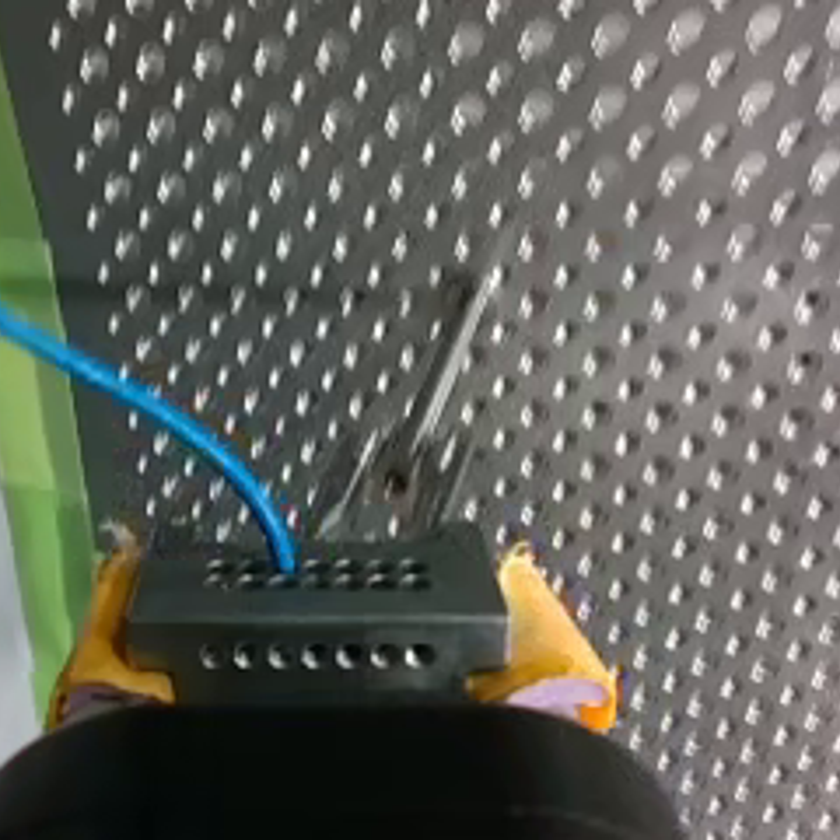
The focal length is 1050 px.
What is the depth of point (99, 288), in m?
0.381
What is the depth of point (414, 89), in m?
0.316
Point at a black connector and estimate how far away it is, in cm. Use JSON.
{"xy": [316, 628], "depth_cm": 11.0}
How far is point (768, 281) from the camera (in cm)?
31.5
